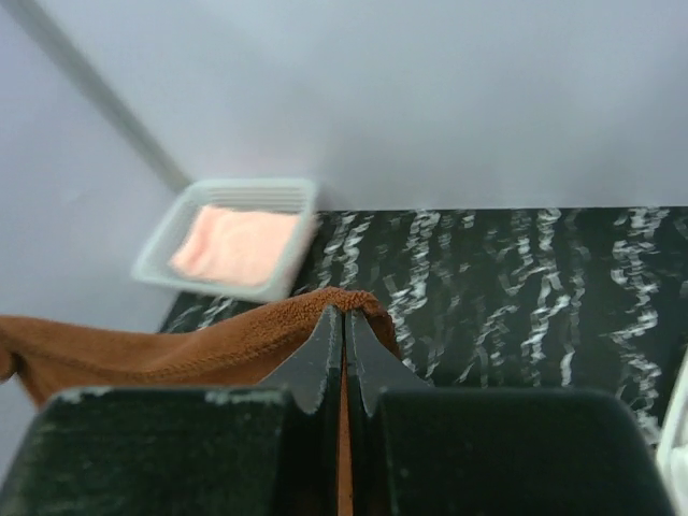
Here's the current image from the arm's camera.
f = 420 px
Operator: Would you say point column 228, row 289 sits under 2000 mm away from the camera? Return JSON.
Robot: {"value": true}
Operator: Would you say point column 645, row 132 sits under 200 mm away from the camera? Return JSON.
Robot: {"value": false}
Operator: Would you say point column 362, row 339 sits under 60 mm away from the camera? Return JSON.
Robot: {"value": false}
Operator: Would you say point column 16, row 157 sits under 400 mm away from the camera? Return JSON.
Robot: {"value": false}
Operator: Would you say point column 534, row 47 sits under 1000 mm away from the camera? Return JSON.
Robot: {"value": true}
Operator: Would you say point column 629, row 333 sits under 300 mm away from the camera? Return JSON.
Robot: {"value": false}
